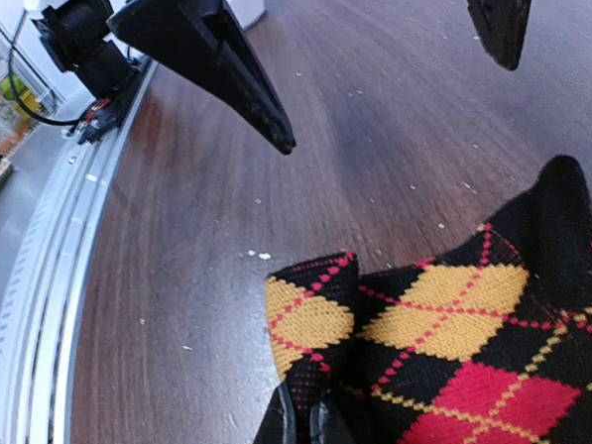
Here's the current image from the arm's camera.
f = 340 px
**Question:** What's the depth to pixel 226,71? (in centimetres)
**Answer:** 9.3 centimetres

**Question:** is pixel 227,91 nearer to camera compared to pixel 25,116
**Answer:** yep

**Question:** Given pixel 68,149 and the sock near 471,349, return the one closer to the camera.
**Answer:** the sock near 471,349

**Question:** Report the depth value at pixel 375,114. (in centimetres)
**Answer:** 16.6 centimetres

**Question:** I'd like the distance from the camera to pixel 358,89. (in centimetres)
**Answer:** 18.3 centimetres

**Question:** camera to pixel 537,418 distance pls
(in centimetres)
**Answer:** 6.2 centimetres

